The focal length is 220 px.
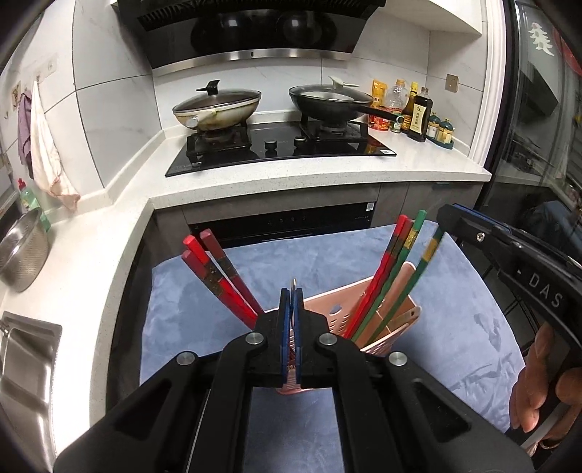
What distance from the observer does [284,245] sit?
450 mm

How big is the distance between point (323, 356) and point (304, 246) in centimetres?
37.5

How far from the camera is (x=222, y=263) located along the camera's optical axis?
140 mm

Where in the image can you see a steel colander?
[22,251]

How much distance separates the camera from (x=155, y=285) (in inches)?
14.77

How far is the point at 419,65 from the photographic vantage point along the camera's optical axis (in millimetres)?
834

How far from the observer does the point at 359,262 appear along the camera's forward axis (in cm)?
41.8

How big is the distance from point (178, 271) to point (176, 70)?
0.879 m

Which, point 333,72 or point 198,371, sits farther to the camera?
point 333,72

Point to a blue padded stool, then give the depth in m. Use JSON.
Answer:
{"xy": [455, 328], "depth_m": 0.300}

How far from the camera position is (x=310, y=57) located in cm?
75.6

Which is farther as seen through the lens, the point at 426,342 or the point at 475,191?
the point at 475,191

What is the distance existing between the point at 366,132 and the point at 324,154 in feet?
0.808

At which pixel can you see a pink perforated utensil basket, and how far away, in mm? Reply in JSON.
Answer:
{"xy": [335, 309], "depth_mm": 239}

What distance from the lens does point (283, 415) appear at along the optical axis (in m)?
0.228

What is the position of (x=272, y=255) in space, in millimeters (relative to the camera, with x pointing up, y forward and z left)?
(-37, 433, 38)

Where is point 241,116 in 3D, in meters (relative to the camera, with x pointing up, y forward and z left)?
(0.391, 0.647, 0.164)

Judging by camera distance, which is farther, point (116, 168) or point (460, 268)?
point (116, 168)

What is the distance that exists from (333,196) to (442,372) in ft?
1.746

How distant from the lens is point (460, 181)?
699 millimetres
